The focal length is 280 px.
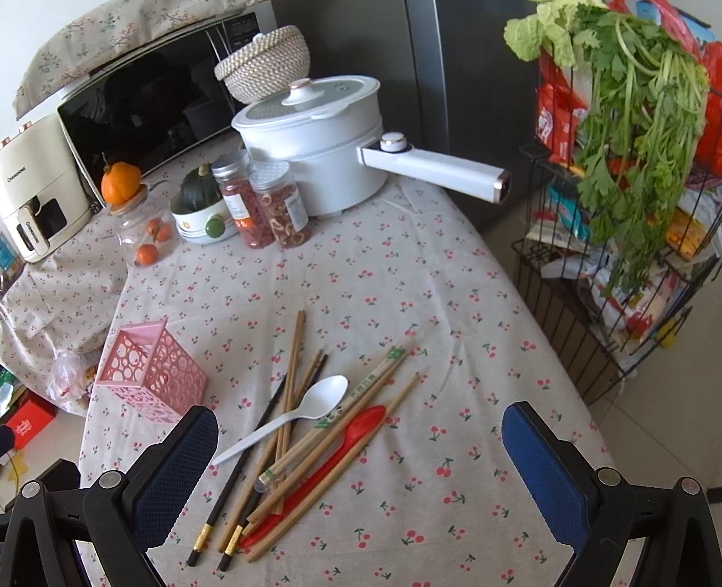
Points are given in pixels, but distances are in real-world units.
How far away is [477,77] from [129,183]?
27.15 inches

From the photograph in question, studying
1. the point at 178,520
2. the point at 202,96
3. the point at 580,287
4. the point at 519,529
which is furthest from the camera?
the point at 202,96

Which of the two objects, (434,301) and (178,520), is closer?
(178,520)

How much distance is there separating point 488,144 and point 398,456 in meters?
0.722

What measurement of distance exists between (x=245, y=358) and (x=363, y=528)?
0.223 meters

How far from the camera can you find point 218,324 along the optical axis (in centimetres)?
40.0

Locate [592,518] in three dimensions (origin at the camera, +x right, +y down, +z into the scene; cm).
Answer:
(5.4, 5.2, 5.1)

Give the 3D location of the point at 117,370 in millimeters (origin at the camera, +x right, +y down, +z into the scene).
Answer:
(-256, 79, 279)

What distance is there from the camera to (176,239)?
536 millimetres

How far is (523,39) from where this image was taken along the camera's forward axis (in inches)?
9.89

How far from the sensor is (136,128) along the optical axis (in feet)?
1.635

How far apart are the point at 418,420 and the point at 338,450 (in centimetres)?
7.7

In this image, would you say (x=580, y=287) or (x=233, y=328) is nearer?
(x=233, y=328)

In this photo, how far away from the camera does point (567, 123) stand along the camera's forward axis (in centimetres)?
31.4

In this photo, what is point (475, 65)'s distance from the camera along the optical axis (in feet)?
1.759

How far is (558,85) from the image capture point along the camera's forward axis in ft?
0.983

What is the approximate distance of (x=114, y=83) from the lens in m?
0.407

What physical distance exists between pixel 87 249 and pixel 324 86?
24.19 inches

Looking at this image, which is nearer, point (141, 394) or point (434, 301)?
point (141, 394)

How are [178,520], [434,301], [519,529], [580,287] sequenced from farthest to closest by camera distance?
[580,287]
[434,301]
[178,520]
[519,529]

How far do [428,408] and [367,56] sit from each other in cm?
70.5

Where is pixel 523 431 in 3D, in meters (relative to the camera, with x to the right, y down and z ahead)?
(0.051, 0.043, 0.091)

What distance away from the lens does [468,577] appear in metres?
0.183
